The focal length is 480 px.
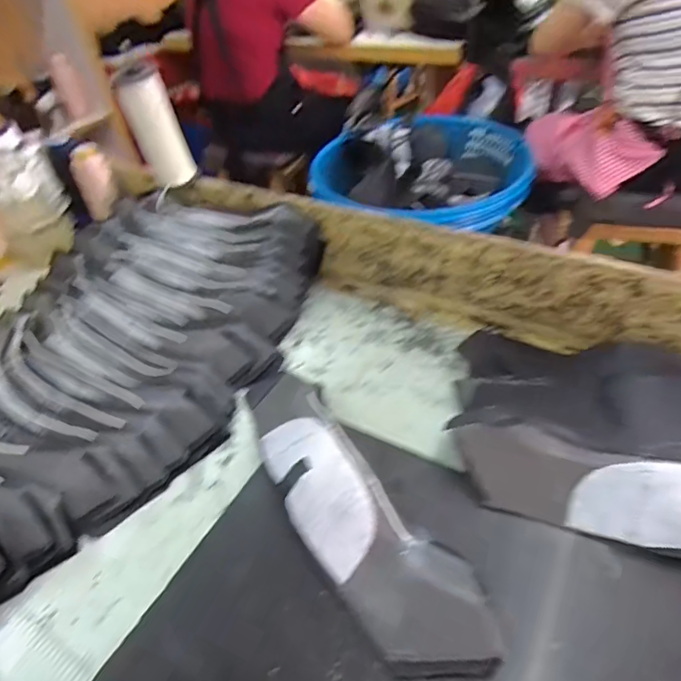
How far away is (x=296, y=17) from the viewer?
136.9cm

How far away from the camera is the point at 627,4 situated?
890mm

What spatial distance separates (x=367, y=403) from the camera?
503 mm

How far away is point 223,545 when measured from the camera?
0.36 meters

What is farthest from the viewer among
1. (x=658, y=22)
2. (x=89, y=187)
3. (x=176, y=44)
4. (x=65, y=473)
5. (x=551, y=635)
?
(x=176, y=44)

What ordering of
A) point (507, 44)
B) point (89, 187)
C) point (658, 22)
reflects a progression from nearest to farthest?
1. point (89, 187)
2. point (658, 22)
3. point (507, 44)

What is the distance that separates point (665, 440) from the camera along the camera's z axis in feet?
1.22

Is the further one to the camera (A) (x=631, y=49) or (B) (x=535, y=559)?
(A) (x=631, y=49)

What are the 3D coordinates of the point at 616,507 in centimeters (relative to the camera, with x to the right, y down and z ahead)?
(19.7, 11.9, 34.5)

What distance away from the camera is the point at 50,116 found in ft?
5.30

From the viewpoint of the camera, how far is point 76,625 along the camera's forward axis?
37.2 centimetres

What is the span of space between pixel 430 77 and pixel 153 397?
1.46m

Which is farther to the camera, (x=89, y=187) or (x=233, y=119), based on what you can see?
(x=233, y=119)

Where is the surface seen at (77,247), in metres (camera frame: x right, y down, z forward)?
(-0.336, -0.119, 0.619)

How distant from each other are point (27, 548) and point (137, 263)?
0.981 ft

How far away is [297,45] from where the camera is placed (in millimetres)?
1417

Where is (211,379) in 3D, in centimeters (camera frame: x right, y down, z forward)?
(-13.8, 4.2, 51.6)

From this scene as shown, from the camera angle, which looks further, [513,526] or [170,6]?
[170,6]

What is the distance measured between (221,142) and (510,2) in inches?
36.54

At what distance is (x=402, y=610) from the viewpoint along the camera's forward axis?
32.1 centimetres

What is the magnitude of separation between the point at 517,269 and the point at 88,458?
0.46m

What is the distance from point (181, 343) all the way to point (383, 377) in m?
0.22

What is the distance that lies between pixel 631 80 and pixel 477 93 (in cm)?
46.8
